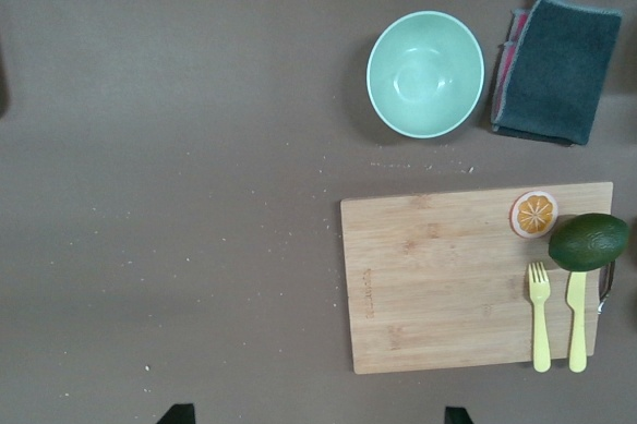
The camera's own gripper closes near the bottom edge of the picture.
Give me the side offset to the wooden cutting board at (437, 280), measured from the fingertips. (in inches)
right 4.9 inches
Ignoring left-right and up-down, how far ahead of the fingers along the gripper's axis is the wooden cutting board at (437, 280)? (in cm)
37.2 centimetres
